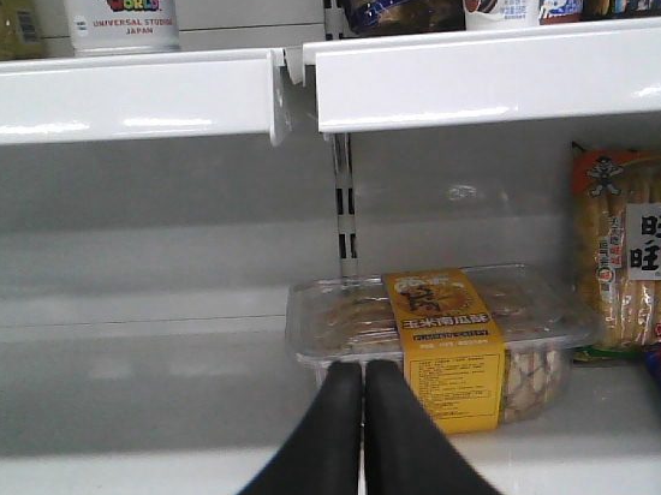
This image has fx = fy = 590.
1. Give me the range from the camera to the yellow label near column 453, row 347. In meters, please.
Maybe 0.425 m.
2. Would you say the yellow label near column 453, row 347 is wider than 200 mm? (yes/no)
No
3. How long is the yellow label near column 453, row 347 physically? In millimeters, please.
About 144 mm, I think.
